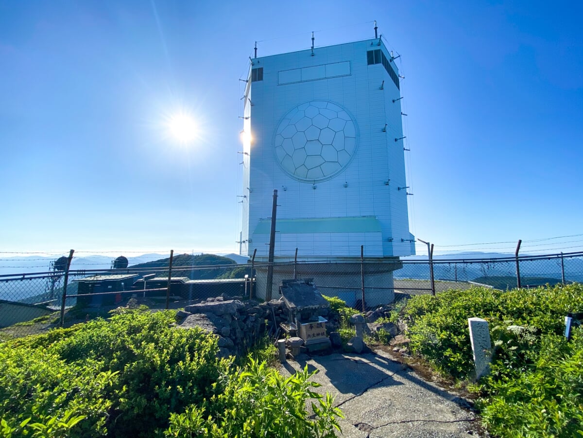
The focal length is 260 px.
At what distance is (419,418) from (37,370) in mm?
4200

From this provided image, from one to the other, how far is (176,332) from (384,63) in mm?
21947

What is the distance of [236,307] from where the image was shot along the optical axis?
6.81 metres

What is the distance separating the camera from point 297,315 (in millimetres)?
6340

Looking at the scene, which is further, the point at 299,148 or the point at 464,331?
the point at 299,148

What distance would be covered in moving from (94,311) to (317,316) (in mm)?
11975

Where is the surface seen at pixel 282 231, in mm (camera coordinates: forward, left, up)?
(18062, 614, -846)

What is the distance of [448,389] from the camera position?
168 inches

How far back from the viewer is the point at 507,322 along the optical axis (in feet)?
13.3

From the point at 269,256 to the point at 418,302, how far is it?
704cm

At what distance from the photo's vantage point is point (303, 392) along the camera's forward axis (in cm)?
204

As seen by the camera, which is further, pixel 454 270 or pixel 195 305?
pixel 454 270

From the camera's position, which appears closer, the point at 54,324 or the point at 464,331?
the point at 464,331

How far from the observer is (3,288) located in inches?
232

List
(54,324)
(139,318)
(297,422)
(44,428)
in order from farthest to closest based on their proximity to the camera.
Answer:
1. (54,324)
2. (139,318)
3. (297,422)
4. (44,428)

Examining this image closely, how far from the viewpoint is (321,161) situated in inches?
717

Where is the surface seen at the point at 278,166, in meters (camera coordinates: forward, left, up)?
(18.81, 0.92, 3.72)

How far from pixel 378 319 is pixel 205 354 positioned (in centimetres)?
684

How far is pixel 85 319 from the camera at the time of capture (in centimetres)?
1091

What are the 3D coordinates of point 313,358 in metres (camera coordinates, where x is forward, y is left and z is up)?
(6.03, -0.49, -3.17)

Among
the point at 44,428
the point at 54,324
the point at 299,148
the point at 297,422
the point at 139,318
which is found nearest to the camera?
the point at 44,428

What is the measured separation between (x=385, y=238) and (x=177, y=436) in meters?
16.6

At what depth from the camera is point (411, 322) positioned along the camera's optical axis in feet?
22.0
